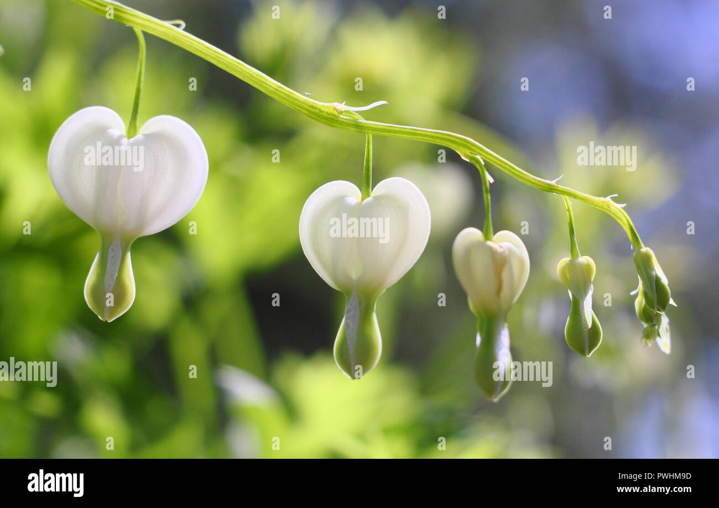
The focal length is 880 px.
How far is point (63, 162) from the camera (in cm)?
11.8
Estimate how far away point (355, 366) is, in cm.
11.4
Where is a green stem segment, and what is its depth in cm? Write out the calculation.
Location: (137, 84)
Edge pixels: (131, 137), (141, 31)
Size in pixels = sqrt((141 - 131)^2 + (137 - 31)^2) = 106 px
Real size ≈ 1.5 cm
Distance = focal length * real size / size in pixels = 880 * 1.5 / 106 = 12.5 cm
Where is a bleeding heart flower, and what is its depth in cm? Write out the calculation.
Location: (124, 189)
Edge pixels: (105, 320), (150, 119)
Size in pixels = sqrt((150 - 105)^2 + (320 - 119)^2) = 206 px
Real size ≈ 2.8 cm
Distance = focal length * real size / size in pixels = 880 * 2.8 / 206 = 12.0 cm
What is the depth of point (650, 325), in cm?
11.9
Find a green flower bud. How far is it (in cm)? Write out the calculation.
Location: (580, 304)
Edge pixels: (575, 257), (586, 356)
Size in pixels = sqrt((586 - 575)^2 + (356 - 257)^2) = 100 px
Real size ≈ 1.4 cm
Distance = focal length * real size / size in pixels = 880 * 1.4 / 100 = 12.3 cm
